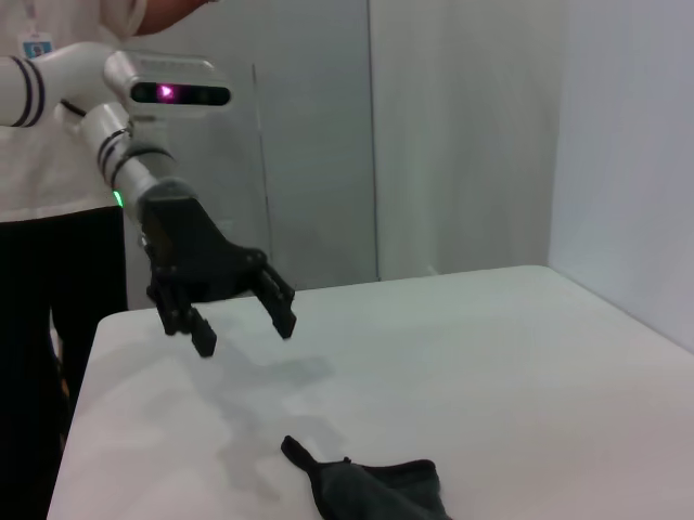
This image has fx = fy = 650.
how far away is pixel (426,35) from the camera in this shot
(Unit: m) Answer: Around 1.544 m
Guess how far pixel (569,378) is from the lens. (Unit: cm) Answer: Around 62.1 cm
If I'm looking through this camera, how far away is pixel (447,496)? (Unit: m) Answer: Around 0.468 m
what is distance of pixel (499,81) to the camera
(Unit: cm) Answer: Around 126.8 cm
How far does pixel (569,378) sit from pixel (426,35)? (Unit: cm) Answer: Around 112.4 cm
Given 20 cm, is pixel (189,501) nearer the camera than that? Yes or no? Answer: No
